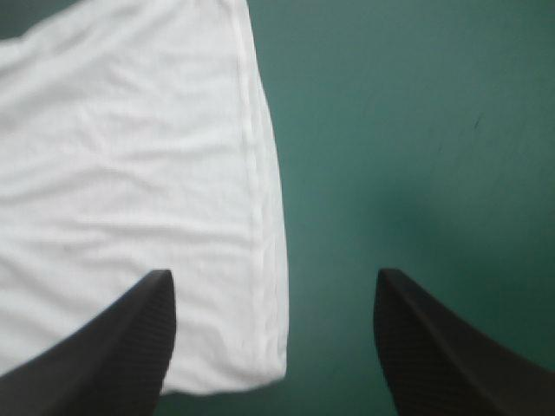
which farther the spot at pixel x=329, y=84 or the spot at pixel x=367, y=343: the spot at pixel x=329, y=84
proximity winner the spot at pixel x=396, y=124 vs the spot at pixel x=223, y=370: the spot at pixel x=223, y=370
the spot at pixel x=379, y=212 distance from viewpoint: 0.381 meters
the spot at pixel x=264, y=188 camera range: 0.375 meters
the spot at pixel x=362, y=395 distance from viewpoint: 0.332 meters
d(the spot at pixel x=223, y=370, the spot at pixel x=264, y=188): 0.149 meters
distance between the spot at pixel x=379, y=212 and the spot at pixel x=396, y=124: 0.092 meters
